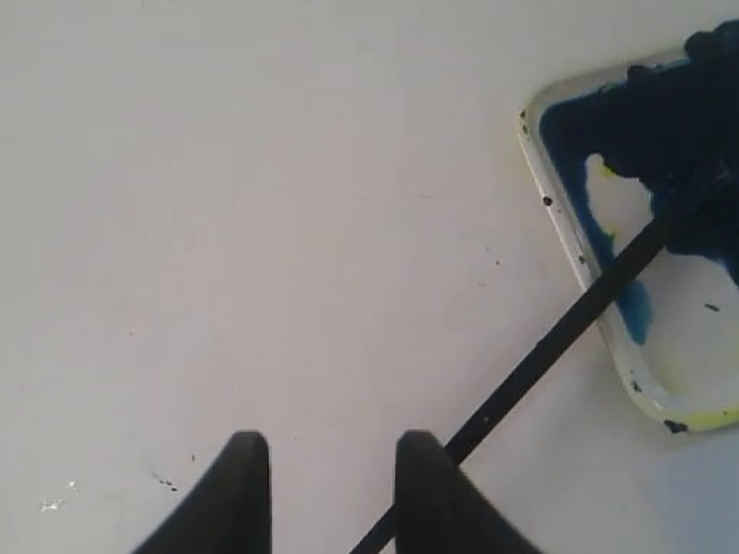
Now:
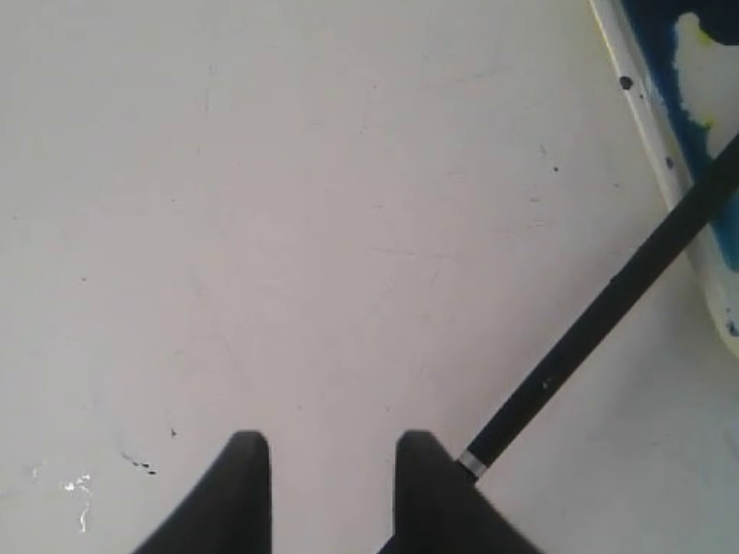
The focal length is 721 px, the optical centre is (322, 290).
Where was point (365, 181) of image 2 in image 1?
[351, 266]
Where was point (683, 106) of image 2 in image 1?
[593, 219]
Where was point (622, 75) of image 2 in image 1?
[544, 196]
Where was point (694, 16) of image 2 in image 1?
[599, 156]
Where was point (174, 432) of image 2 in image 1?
[193, 457]
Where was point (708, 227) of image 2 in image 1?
[614, 305]
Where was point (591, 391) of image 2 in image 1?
[528, 436]
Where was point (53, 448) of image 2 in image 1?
[95, 467]
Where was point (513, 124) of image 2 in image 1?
[465, 228]
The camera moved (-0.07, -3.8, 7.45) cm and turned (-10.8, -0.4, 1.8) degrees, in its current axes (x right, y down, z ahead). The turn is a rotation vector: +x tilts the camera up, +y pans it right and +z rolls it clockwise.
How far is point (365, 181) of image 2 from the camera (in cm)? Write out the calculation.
In image 1: (351, 266)
Lens distortion: small
Corrected for the turn = (351, 266) rotated by (10.8, 0.4, -1.8) degrees = (354, 126)
Parallax in y = 126 - 181 = -55 px
Pixels from centre = 126 - 290 = -164 px
Depth = (focal length * move down - pixels from centre * move ahead) / parallax = (721 * (-3.8) - (-164) * 7.45) / (-55) = (-2739.8 - (-1221.8)) / (-55) = -1518 / (-55) = 27.6 cm
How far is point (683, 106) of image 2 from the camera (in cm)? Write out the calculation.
In image 1: (593, 219)
Lens distortion: small
Corrected for the turn = (593, 219) rotated by (10.8, 0.4, -1.8) degrees = (605, 68)
Parallax in x = 605 - 683 = -78 px
Pixels from centre = 605 - 322 = 283 px
Depth = (focal length * move right - pixels from centre * move ahead) / parallax = (721 * (-0.07) - 283 * 7.45) / (-78) = (-50.47 - 2108.35) / (-78) = -2158.82 / (-78) = 27.7 cm
